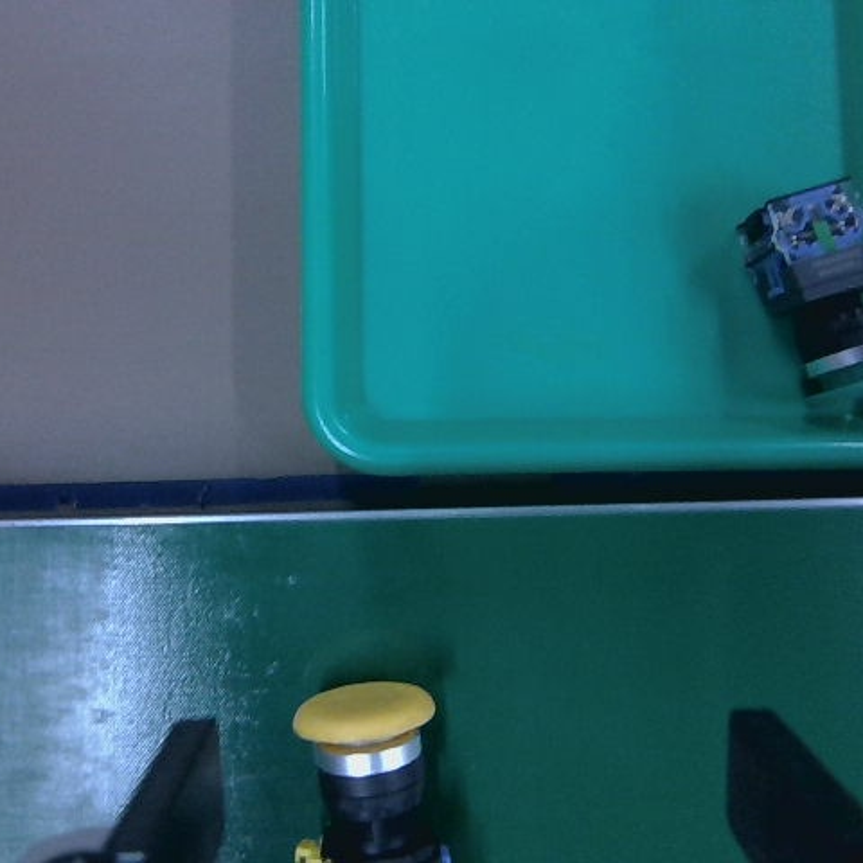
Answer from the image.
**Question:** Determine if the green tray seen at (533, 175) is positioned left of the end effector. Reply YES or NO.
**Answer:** NO

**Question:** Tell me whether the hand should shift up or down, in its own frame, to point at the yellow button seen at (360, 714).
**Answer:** down

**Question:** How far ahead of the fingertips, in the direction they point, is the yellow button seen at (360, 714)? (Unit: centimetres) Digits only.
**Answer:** 6.5

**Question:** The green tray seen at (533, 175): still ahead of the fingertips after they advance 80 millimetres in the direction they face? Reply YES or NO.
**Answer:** YES

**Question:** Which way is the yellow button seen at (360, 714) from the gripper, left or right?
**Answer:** left

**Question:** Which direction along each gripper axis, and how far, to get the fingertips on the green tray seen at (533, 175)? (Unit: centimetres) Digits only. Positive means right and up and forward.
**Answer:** (3.6, 13.8, 17.8)

